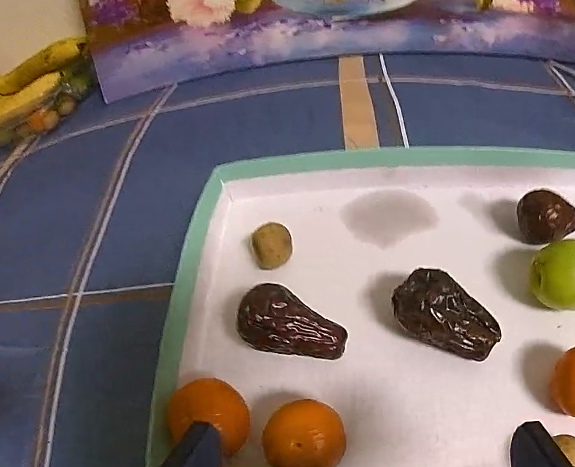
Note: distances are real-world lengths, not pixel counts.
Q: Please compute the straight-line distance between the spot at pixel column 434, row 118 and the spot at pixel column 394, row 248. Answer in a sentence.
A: In the real scene, the spot at pixel column 434, row 118 and the spot at pixel column 394, row 248 are separated by 0.144 m, point to point.
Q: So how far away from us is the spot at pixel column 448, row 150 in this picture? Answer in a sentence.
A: In this image, the depth of the spot at pixel column 448, row 150 is roughly 0.254 m.
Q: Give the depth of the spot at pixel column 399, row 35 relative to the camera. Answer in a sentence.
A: The range from the camera to the spot at pixel column 399, row 35 is 0.414 m.
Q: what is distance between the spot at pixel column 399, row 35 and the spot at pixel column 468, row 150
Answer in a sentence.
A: The spot at pixel column 468, row 150 lies at a distance from the spot at pixel column 399, row 35 of about 0.232 m.
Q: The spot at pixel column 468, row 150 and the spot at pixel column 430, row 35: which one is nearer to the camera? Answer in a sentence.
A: In the comparison between the spot at pixel column 468, row 150 and the spot at pixel column 430, row 35, the closer to the camera is the spot at pixel column 468, row 150.
